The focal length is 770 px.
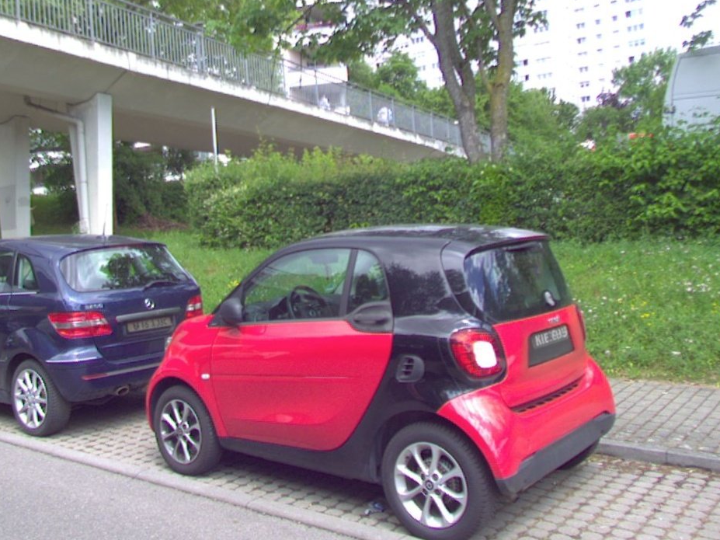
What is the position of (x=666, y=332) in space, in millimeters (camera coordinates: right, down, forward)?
(2768, 549, 7564)

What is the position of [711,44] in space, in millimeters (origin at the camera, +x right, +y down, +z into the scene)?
(4678, -2971, 11093)

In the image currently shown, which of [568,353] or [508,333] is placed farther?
[568,353]

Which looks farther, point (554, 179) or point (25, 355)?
point (554, 179)

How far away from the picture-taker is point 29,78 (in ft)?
51.5

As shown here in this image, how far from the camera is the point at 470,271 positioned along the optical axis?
397 cm

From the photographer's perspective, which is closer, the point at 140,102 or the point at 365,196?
the point at 365,196

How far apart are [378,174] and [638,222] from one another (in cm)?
358

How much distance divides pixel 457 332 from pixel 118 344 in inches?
134

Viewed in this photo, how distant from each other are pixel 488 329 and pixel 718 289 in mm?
4900

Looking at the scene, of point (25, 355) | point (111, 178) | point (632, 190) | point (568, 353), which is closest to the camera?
point (568, 353)

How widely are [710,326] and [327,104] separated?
19.4 metres

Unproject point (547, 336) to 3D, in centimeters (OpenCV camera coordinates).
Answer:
(94, 33, 416)

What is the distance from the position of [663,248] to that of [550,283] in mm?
5674

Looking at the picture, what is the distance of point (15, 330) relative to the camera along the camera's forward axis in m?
5.99

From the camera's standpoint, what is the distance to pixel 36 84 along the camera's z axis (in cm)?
1591

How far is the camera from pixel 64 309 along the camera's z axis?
5803 mm

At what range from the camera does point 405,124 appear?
102 ft

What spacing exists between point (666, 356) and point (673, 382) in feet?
1.27

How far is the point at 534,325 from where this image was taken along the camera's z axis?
159 inches

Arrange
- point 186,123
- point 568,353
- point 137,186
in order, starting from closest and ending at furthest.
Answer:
point 568,353 < point 186,123 < point 137,186

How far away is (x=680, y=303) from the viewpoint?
767 centimetres

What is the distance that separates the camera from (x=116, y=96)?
58.9 ft
